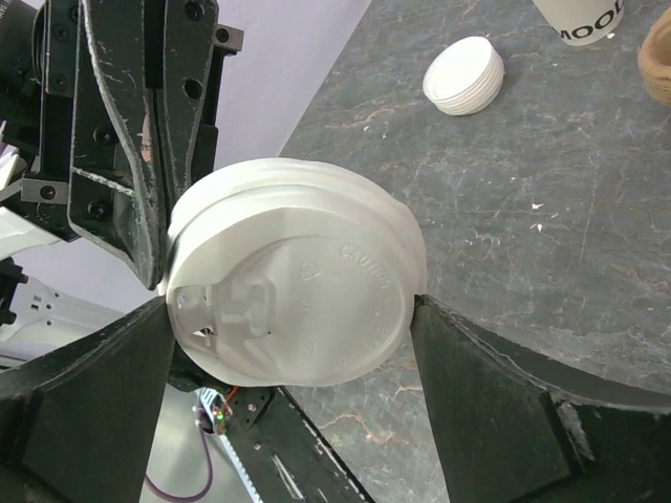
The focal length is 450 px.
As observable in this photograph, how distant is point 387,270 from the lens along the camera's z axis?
0.438ft

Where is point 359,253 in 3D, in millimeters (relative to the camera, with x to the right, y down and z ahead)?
(6, 0, 129)

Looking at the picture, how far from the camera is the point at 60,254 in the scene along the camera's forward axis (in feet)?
2.528

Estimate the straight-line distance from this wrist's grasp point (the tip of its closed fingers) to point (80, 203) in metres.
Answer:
0.100

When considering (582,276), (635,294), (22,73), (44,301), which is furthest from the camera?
(44,301)

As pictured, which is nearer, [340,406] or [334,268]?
[334,268]

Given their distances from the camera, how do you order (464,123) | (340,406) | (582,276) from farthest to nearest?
(464,123), (340,406), (582,276)

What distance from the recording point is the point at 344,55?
0.840m

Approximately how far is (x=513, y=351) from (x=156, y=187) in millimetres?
111

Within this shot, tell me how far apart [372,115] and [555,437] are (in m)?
0.693

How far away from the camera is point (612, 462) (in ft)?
0.191

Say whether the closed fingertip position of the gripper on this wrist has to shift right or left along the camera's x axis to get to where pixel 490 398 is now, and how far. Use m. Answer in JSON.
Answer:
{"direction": "right", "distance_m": 0.044}

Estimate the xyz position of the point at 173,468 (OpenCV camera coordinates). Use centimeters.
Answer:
(-26.2, 35.2, 70.8)

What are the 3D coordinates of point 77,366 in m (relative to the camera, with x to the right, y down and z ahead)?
(-0.050, 0.022, 0.083)

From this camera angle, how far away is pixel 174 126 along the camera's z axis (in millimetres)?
157

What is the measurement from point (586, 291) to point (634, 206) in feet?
0.288

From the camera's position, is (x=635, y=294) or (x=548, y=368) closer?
(x=548, y=368)

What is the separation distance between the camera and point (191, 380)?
59.4 centimetres

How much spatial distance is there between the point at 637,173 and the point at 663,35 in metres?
0.115

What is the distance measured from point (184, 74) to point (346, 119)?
61.6 centimetres

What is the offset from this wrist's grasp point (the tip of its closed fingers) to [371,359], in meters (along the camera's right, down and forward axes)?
(0.026, 0.018, 0.000)

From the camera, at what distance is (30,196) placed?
0.600ft

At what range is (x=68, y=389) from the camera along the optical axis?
0.246 feet

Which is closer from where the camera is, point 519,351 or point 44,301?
point 519,351

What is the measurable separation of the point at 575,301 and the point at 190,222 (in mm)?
401

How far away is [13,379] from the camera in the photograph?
0.248 feet

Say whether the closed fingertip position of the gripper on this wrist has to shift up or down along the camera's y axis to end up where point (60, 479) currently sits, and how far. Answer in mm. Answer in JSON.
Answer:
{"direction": "down", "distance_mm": 21}
